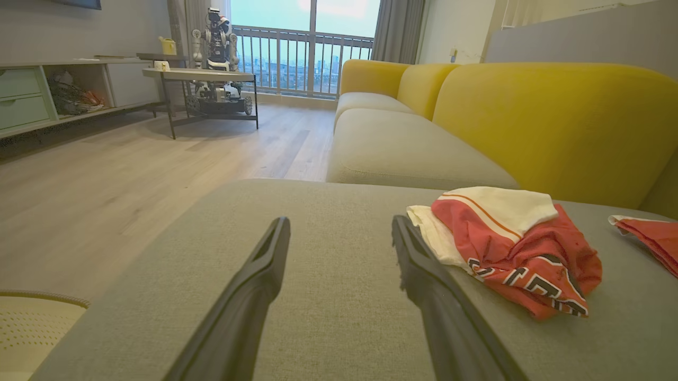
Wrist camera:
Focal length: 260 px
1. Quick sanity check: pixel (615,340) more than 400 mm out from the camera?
Nope
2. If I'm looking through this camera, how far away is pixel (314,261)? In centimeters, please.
Pixel (314,261) sits about 30.9 cm away.
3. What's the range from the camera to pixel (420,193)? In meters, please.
0.510 m or so.
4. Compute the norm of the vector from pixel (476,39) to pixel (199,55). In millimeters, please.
It's about 2487 mm.
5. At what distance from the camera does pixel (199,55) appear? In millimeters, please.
Somewhere near 2516 mm.
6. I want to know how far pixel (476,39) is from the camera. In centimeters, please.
Approximately 182.2 cm.
